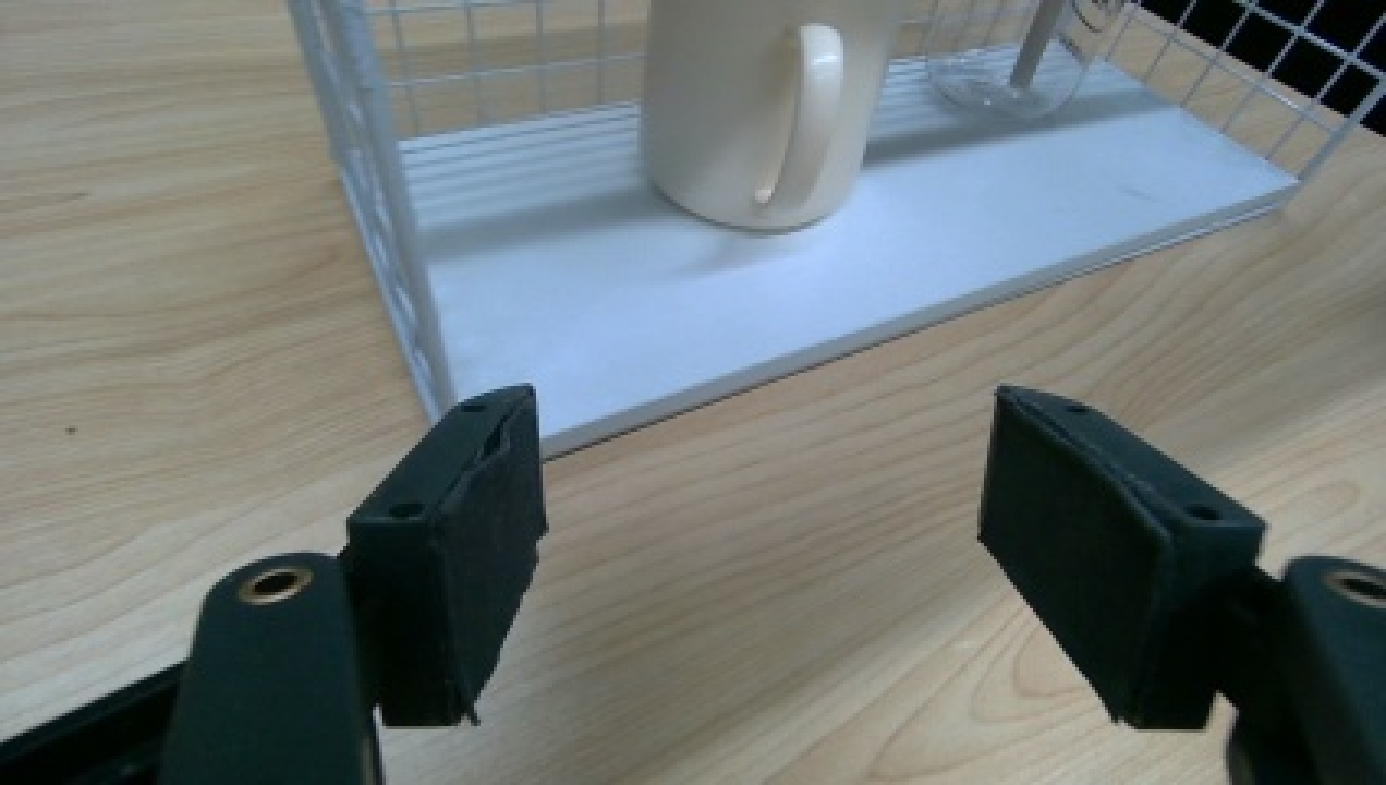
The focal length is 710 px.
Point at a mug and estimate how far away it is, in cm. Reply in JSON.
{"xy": [763, 70], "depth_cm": 20.6}
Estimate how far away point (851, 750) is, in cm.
16.6
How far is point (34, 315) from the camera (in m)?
0.215
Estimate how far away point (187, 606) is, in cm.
16.8
